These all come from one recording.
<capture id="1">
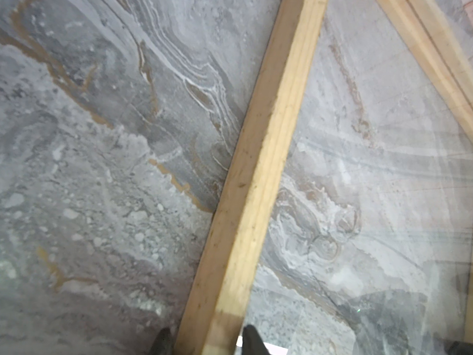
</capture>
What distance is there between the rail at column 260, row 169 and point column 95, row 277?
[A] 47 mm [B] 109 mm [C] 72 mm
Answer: C
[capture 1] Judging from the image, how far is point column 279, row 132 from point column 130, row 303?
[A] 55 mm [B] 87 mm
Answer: B
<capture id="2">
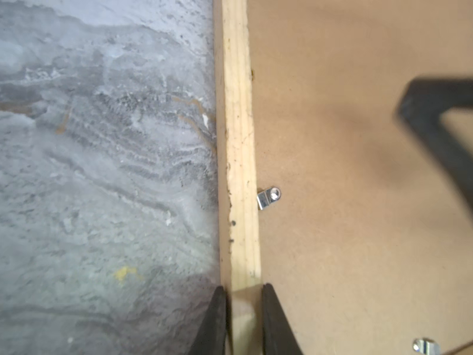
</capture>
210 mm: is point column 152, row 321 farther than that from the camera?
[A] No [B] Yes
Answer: A
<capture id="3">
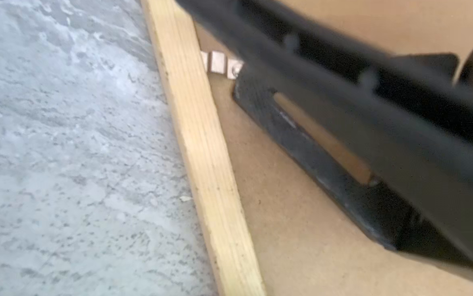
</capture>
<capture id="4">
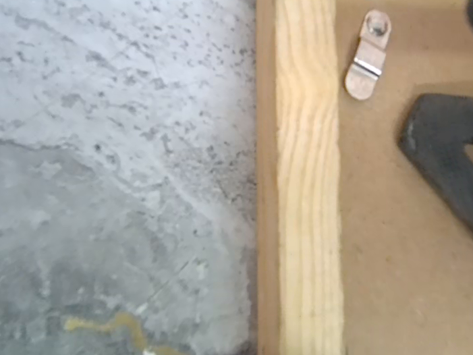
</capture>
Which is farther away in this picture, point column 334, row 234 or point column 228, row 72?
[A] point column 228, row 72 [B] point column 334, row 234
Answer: A
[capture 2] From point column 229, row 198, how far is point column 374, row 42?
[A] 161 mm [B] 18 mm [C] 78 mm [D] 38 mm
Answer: A
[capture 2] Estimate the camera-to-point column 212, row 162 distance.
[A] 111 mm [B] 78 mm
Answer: A
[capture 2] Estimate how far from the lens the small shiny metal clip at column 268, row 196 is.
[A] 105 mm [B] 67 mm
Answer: A
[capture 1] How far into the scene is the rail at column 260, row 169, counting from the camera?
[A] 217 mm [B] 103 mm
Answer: B
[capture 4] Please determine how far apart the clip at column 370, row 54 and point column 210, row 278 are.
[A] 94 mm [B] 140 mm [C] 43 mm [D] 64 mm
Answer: D
